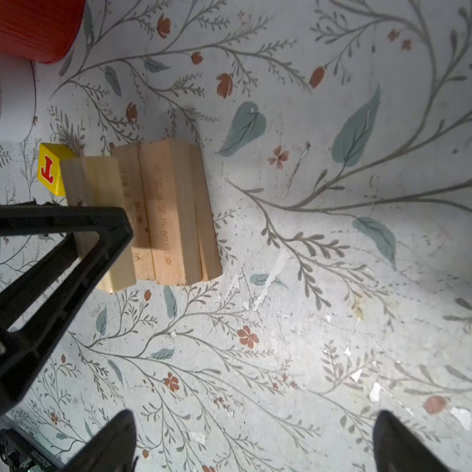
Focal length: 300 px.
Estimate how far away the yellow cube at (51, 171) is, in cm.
22.7
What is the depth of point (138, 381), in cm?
25.5
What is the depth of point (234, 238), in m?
0.178
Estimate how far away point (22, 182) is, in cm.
29.3
